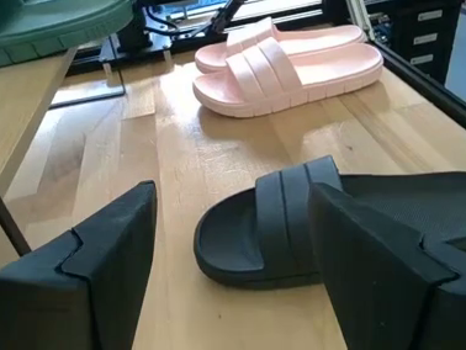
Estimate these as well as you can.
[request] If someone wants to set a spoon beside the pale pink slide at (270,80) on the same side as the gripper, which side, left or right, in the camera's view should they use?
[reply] Left
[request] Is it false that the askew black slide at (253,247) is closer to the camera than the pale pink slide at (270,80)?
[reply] No
